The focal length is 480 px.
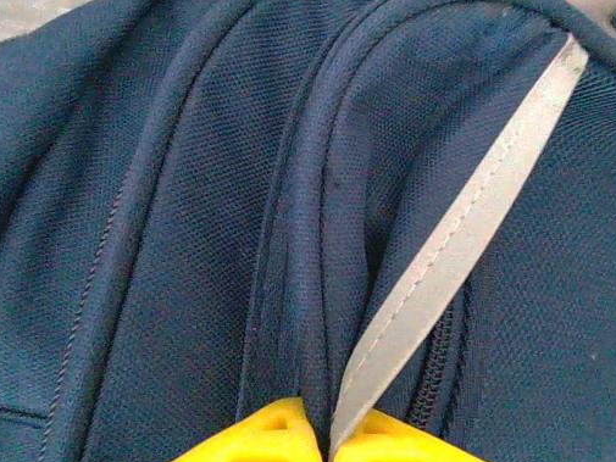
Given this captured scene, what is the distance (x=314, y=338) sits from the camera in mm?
81

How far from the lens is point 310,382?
8.0 centimetres

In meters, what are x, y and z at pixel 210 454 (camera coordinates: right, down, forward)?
(-0.014, 0.033, 0.070)

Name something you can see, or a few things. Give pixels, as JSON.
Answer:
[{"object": "student bag", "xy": [182, 143]}]

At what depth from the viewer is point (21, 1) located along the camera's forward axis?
0.37 metres

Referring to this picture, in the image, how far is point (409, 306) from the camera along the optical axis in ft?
0.26

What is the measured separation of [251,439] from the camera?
7.5cm

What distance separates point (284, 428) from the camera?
0.259ft

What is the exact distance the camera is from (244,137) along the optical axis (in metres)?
0.11

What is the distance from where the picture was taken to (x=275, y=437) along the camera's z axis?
7.4 cm
